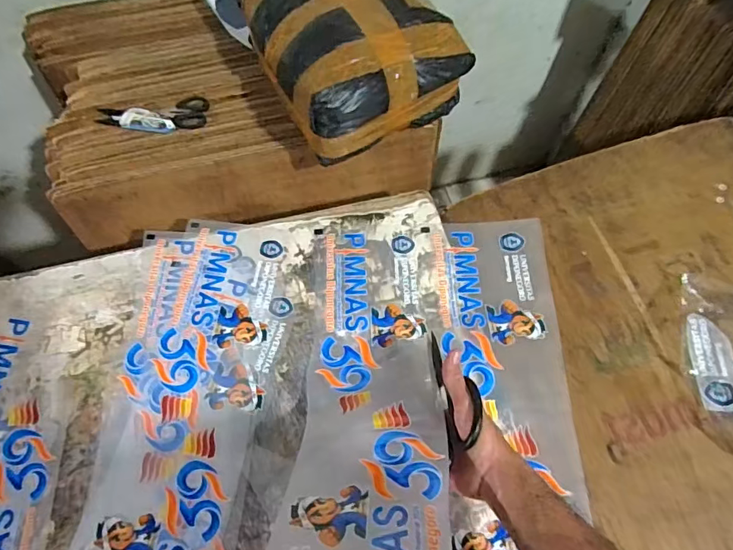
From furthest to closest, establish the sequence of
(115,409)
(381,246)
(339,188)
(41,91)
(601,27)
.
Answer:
(601,27)
(41,91)
(339,188)
(381,246)
(115,409)

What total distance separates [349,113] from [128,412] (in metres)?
0.475

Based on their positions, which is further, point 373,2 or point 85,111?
point 85,111

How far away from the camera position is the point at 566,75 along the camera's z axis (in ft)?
4.563

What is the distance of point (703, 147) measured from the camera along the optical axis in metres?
0.727

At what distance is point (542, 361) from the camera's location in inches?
25.22

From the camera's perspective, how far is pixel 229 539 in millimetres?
543

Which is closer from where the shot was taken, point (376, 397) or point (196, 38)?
point (376, 397)

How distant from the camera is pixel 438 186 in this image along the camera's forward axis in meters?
1.663

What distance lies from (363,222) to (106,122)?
43.3 centimetres

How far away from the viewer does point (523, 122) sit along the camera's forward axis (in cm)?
152.3

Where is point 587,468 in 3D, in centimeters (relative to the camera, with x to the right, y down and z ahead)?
(26.9, 23.7, 59.1)

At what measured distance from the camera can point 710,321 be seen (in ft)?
2.077

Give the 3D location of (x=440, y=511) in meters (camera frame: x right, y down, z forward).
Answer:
(0.066, 0.212, 0.425)

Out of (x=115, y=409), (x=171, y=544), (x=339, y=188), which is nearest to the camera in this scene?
(x=171, y=544)

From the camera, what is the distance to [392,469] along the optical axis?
470mm

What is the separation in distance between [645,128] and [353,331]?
874 millimetres

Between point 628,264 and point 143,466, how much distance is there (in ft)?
2.274

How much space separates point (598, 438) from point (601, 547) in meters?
0.247

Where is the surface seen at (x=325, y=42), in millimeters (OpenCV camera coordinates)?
(-53, -288, 604)

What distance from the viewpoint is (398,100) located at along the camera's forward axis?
25.02 inches

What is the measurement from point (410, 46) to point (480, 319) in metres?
0.369

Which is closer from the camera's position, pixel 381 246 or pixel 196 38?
pixel 381 246
